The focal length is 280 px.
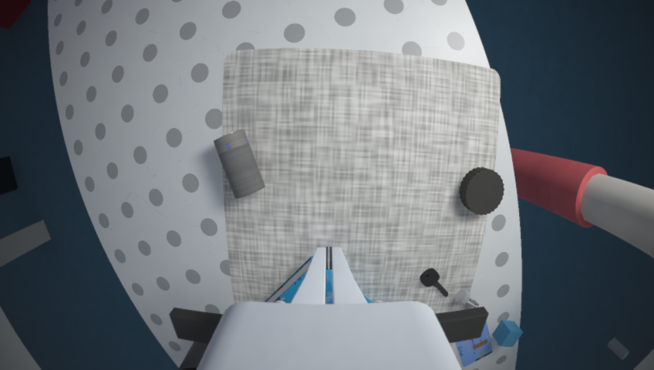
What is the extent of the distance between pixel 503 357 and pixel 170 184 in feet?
1.860

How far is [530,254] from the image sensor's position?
1318 millimetres

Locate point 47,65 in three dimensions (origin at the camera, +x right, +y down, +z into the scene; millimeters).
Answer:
(-1816, -779, 1077)

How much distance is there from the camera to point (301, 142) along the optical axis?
0.283 m

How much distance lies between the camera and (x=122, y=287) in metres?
1.384

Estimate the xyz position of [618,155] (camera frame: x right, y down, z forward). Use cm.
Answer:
(197.4, -20.1, 118.2)

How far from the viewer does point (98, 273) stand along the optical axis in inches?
53.95

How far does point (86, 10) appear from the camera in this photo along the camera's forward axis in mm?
241

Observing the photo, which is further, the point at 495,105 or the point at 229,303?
the point at 229,303

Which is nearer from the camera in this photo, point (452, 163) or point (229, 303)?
point (452, 163)

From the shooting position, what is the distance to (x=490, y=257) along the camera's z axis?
312mm

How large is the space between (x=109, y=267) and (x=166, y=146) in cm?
169.1

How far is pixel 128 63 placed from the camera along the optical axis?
26.2cm

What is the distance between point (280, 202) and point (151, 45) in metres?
0.242

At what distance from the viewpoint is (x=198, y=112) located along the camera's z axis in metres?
0.277

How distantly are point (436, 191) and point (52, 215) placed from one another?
2.256 metres
